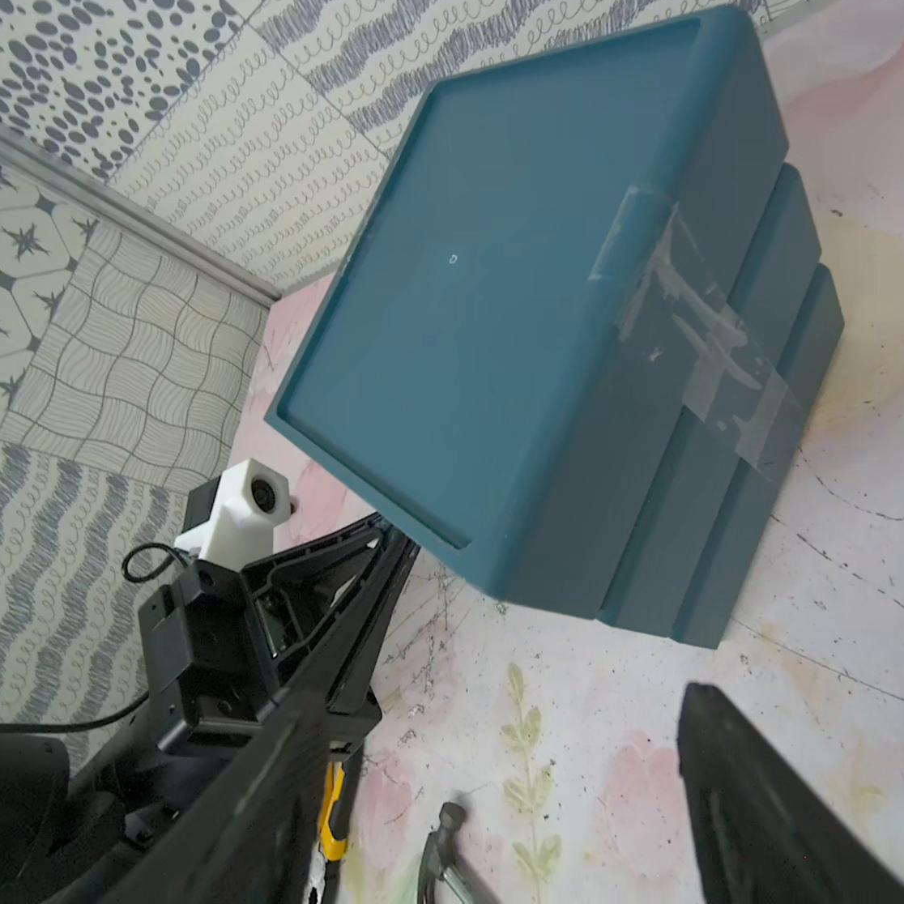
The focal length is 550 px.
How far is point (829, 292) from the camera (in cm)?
29.4
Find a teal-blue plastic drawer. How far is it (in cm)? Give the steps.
Position in the image: (469, 395)
Opposite edges: (420, 542), (633, 32)
Apparent size = √((633 − 420)² + (542 − 32)²) = 553 px
True size ≈ 19.4 cm
Distance from the camera = focal length × true size / apparent size = 550 × 19.4 / 553 = 19.3 cm
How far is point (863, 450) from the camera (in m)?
0.311
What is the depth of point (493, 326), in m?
0.205
